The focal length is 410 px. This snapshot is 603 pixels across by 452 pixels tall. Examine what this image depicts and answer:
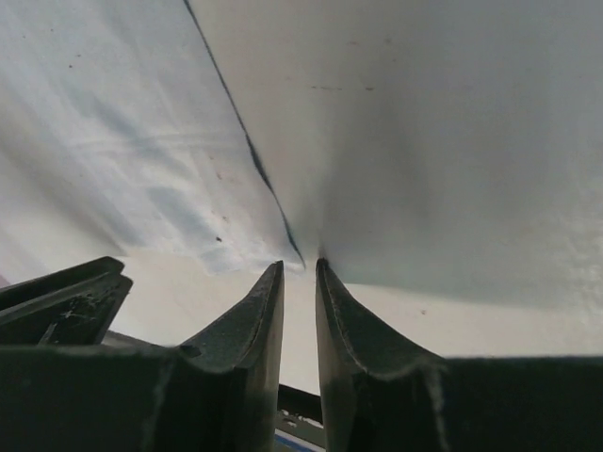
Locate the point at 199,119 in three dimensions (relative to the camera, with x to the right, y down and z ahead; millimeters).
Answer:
(-33, -34, 130)

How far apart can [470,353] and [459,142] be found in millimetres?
82

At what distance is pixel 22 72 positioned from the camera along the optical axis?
170mm

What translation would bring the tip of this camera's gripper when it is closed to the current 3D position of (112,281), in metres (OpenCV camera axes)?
(-0.098, 0.012, 0.062)

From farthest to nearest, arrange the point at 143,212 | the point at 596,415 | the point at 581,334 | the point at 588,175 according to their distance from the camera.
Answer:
the point at 143,212, the point at 581,334, the point at 588,175, the point at 596,415

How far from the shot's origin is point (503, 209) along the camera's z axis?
0.308 feet

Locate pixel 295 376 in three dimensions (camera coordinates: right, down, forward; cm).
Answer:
(-0.4, 8.9, 24.1)

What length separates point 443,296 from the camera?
0.125 metres

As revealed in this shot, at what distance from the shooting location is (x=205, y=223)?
0.172 metres

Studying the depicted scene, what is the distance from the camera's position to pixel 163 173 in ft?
0.537

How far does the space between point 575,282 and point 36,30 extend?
18.7 cm

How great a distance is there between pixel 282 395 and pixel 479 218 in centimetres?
22.8

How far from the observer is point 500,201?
93 mm

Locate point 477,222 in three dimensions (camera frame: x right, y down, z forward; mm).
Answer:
(44, -1, 100)

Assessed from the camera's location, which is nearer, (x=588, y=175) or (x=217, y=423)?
(x=217, y=423)

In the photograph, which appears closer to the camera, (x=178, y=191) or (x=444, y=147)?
(x=444, y=147)

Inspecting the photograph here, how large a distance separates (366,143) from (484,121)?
1.13 inches

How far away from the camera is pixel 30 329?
0.624 ft

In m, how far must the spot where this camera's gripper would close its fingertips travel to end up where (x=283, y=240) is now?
0.013

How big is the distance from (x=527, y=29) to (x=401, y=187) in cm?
4.6

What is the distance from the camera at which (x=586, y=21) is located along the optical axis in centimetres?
6.4

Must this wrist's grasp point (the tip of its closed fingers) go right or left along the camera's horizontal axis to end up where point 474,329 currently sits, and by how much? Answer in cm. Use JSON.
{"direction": "right", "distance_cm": 5.5}

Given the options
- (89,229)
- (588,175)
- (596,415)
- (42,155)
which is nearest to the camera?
(596,415)

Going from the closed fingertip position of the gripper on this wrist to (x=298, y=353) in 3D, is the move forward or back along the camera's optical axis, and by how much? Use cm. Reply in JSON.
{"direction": "forward", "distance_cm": 6.6}

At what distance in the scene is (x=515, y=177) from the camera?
0.286 ft

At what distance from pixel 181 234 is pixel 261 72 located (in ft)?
0.348

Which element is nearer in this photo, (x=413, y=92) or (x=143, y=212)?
(x=413, y=92)
